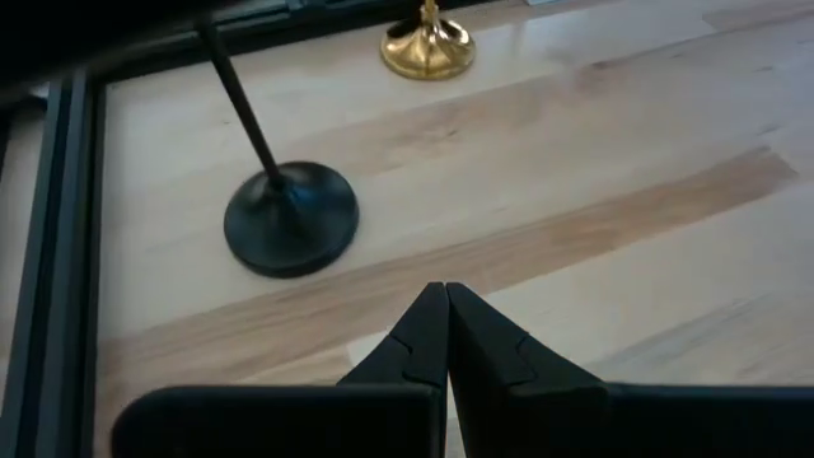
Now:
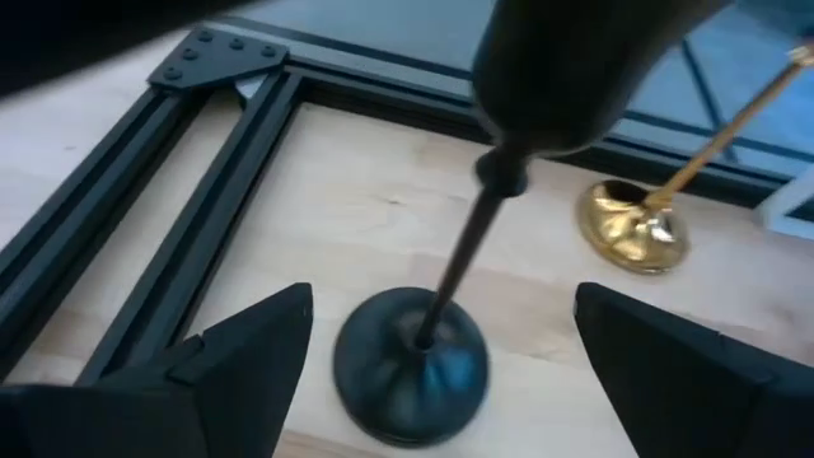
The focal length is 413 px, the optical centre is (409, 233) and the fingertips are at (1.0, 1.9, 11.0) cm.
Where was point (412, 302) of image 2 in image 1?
[261, 173]
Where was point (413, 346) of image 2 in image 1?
[272, 191]
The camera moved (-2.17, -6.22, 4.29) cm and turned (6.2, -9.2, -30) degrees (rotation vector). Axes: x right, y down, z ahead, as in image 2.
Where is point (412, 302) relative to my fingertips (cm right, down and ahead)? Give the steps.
Same point in image 1: (261, 173)
Lens distortion: small
With the camera's turn undone = (261, 173) rotated by (-6.2, 9.2, 30) degrees = (367, 172)
Shift in y = 172 - 302 = -130 px
Pixels from centre = 172 - 233 = -61 px
Depth = (focal length * move down - pixels from centre * move ahead) / shift = (413 * (-6.22) - (-61) * 4.29) / (-130) = (-2568.86 - (-261.69)) / (-130) = -2307.17 / (-130) = 17.7 cm
Right of the camera = (x - centre x) * depth / focal length = (412 - 409) * 17.7 / 413 = 0.1 cm
Down from the camera = (y - centre y) * depth / focal length = (302 - 233) * 17.7 / 413 = 3.0 cm
From the fingertips = (right, down, depth) - fingertips = (0.1, 3.0, 17.7) - (1.0, 1.9, 11.0) = (-0.9, 1.1, 6.7) cm
Between the fingers? no
